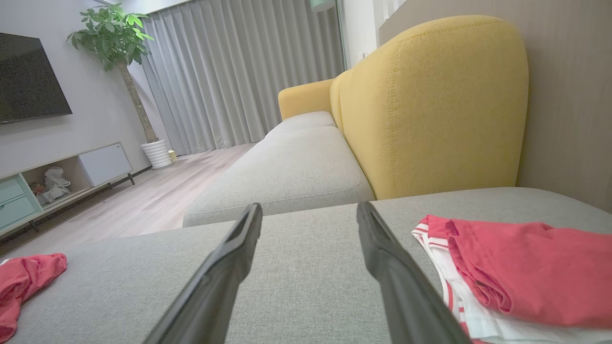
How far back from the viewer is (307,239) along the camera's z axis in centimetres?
34.6

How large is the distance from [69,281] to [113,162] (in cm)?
262.7

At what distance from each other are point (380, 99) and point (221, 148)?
379.6cm

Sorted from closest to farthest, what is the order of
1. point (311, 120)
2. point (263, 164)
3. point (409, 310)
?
point (409, 310)
point (263, 164)
point (311, 120)

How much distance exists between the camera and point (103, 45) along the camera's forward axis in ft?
8.46

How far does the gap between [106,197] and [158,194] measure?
779 mm

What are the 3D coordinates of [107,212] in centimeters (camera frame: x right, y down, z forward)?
(-163.0, 17.8, 189.2)

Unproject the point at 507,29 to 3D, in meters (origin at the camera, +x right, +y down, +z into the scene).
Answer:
(0.381, -0.307, 0.425)

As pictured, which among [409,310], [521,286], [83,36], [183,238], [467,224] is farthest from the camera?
[83,36]

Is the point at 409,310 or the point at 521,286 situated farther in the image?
the point at 521,286

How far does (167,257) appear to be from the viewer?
378 millimetres

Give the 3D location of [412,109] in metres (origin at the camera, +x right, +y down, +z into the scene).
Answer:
(0.215, -0.165, 0.475)

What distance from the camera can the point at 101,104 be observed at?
8.797 ft

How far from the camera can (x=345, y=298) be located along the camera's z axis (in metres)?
0.24

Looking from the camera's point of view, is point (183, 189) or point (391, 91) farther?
point (183, 189)

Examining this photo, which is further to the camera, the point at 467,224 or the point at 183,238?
the point at 183,238

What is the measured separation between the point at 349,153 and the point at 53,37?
3.32 meters

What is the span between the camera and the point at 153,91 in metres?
3.60

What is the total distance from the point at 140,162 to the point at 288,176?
3298mm

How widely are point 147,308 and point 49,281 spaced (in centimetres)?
26.0

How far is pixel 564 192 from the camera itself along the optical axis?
435 millimetres

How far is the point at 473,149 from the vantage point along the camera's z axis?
1.611 ft

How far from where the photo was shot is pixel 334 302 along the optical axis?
236 mm
